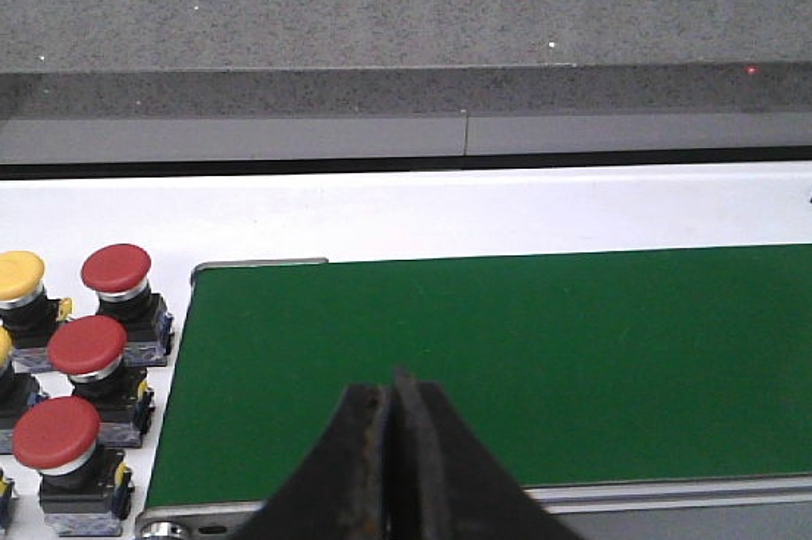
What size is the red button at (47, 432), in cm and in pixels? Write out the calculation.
Physical size ~ 3.7 cm
Edge pixels: (13, 432), (97, 432)
Apparent size = 97 - 13 = 84 px
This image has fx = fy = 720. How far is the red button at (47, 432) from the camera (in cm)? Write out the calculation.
Distance = focal length * physical size / apparent size = 720 * 3.7 / 84 = 31.7 cm
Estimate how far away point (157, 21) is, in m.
0.595
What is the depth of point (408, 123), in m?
0.577
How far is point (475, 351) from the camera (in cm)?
36.9
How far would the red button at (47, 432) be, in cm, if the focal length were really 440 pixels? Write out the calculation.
Distance = focal length * physical size / apparent size = 440 * 3.7 / 84 = 19.4 cm
